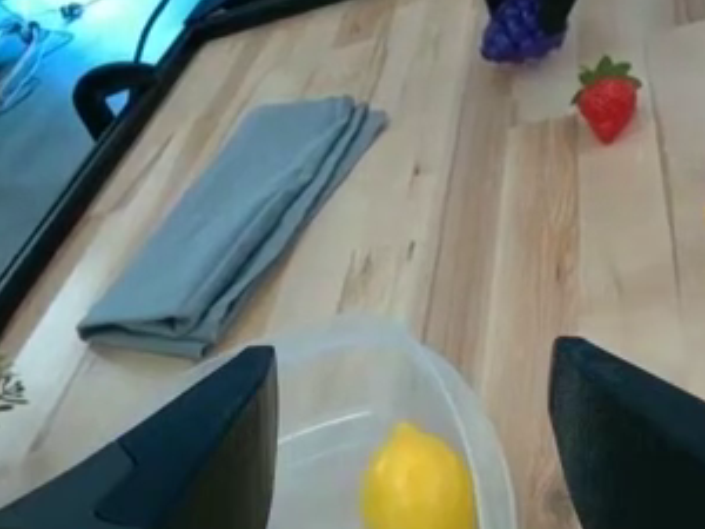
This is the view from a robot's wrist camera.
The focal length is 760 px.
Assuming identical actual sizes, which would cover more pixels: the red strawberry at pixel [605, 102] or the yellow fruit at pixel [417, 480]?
The yellow fruit.
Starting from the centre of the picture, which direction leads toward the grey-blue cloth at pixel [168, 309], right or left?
Left.
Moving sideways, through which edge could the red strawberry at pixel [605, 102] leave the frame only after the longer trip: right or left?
Left.
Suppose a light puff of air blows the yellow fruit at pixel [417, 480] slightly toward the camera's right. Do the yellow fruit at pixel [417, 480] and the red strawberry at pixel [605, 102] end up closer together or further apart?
Closer together.
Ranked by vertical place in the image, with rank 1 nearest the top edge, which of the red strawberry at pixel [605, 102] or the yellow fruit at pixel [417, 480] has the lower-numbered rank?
The red strawberry.
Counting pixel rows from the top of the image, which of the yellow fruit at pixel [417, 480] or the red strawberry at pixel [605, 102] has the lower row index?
The red strawberry.
